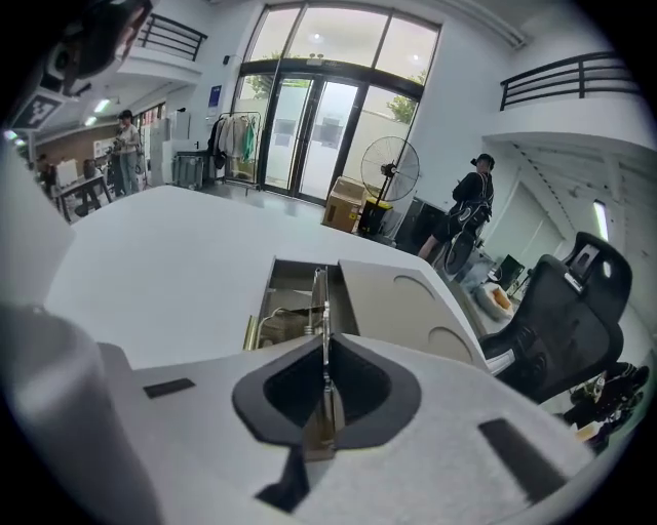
Operator: Tell me: the lid near column 400, row 301 or the spot at column 283, row 145, which is nearer the camera?
Robot: lid near column 400, row 301
Operator: Would the spot at column 246, row 126 be farther from the viewpoint than the spot at column 222, row 293? True or false?
Robot: True
Operator: Looking at this photo, what's the depth of the spot at column 213, row 159 (metres)? Roughly is fine. Leave out the unit.
Robot: 2.3
Operator: Tell which is farther away: the spot at column 360, row 192 or the spot at column 412, row 211.
Robot: spot at column 360, row 192
